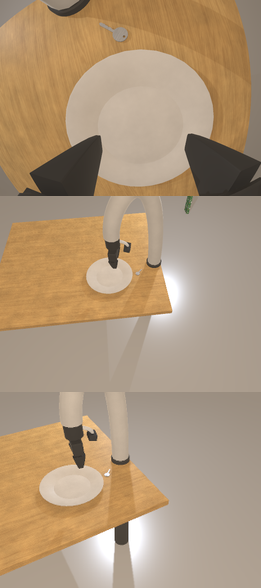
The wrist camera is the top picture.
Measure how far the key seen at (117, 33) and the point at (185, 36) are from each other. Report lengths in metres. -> 0.115
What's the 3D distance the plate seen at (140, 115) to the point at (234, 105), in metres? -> 0.203
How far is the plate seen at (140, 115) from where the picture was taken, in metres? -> 0.220
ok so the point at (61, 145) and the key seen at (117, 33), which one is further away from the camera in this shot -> point at (61, 145)
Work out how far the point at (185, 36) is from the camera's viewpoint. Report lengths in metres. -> 0.193
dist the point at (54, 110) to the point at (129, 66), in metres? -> 0.165
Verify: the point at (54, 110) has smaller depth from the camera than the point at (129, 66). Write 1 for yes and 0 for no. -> 0
